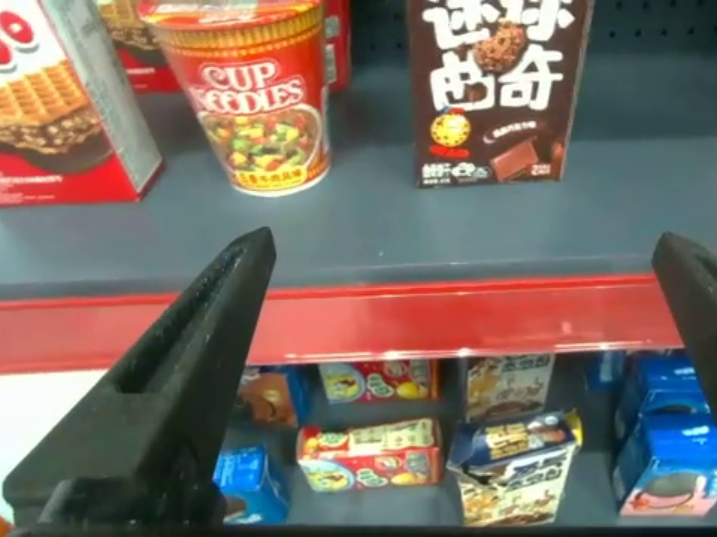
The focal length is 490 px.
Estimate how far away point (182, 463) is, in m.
0.076
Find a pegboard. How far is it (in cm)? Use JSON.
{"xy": [650, 27], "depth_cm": 45.2}
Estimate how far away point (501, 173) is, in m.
0.298
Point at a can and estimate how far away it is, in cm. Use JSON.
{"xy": [241, 46], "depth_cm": 23.4}
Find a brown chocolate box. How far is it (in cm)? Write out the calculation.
Position in the image: (496, 51)
Edge pixels: (414, 93), (577, 93)
Apparent size = 577 − 414 = 163 px
True size ≈ 9.0 cm
Depth = focal length × true size / apparent size = 490 × 9.0 / 163 = 27.1 cm
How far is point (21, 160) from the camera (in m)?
0.277
